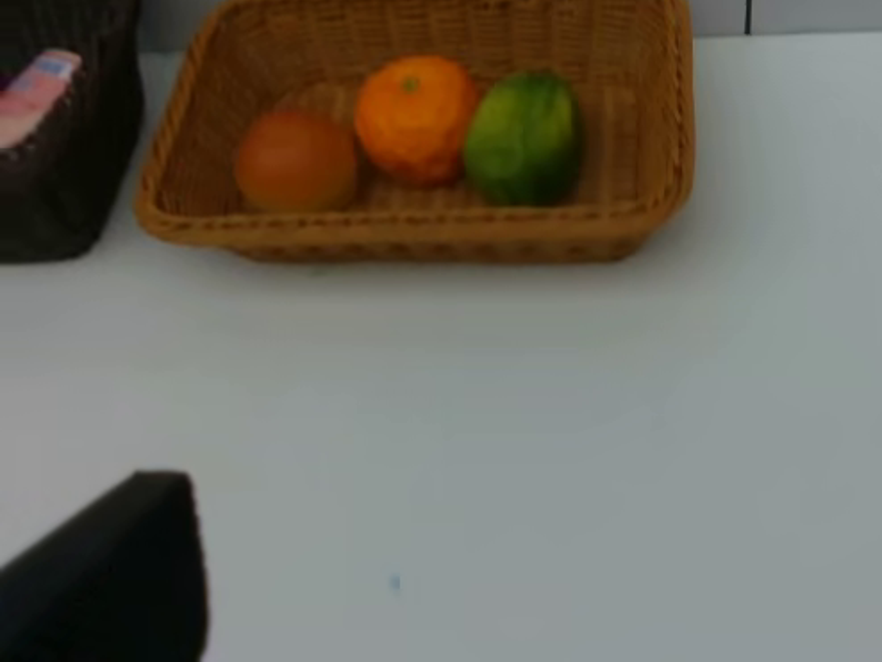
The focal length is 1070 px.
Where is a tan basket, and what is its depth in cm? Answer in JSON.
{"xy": [295, 47], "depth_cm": 67.6}
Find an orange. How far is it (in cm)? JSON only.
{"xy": [418, 100], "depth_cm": 59.2}
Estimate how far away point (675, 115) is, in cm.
57.1
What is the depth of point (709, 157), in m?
0.638
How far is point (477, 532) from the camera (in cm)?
50.3
